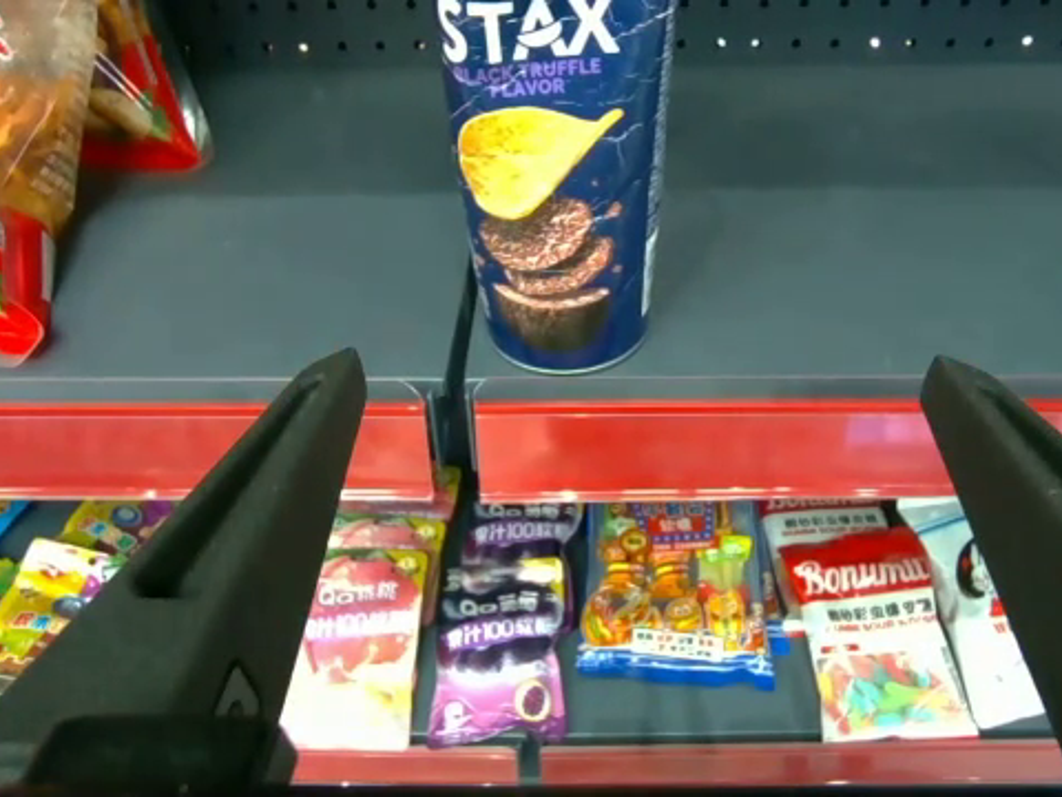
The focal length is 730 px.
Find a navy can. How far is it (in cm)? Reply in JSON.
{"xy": [554, 63], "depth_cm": 20.0}
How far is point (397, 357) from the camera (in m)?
0.29
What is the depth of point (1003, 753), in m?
0.59
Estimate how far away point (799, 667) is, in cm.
60.8
